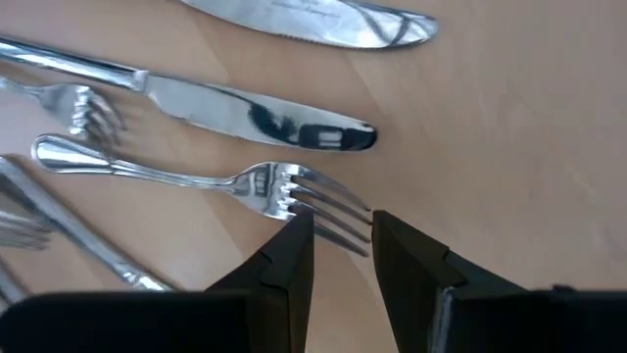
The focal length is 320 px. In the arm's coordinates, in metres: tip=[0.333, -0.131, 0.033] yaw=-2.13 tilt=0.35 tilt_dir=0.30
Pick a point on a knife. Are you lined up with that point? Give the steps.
Knife: pixel (253, 117)
Where the gripper would land: (357, 205)
Gap right in the picture ≈ -0.047 m
Gap up in the picture ≈ 0.039 m
Picture right, in the arm's axes = (cos(yaw), sin(yaw)) = (cos(-2.13), sin(-2.13)) = (-0.531, -0.848)
Picture up, in the arm's axes = (-sin(yaw), cos(yaw)) = (0.848, -0.531)
Move = gap right · picture right + gap up · picture up = -0.047 · (-0.531, -0.848) + 0.039 · (0.848, -0.531) = (0.058, 0.019) m
Goal = tip + move = (0.333, -0.131) + (0.058, 0.019) = (0.391, -0.112) m
Distance to move = √(0.058² + 0.019²) = 0.061 m
Lined up (within 0.02 m)? 0.061 ≥ 0.02, so no
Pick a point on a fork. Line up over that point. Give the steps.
Fork: pixel (71, 101)
Where the gripper would land: (357, 205)
Gap right in the picture ≈ -0.149 m
Gap up in the picture ≈ 0.048 m
Picture right, in the arm's axes = (cos(yaw), sin(yaw)) = (cos(-2.13), sin(-2.13)) = (-0.531, -0.848)
Picture up, in the arm's axes = (-sin(yaw), cos(yaw)) = (0.848, -0.531)
Move = gap right · picture right + gap up · picture up = -0.149 · (-0.531, -0.848) + 0.048 · (0.848, -0.531) = (0.120, 0.101) m
Goal = tip + move = (0.333, -0.131) + (0.120, 0.101) = (0.453, -0.030) m
Distance to move = √(0.120² + 0.101²) = 0.157 m
Lined up before moving (within 0.02 m)? 0.157 ≥ 0.02, so no
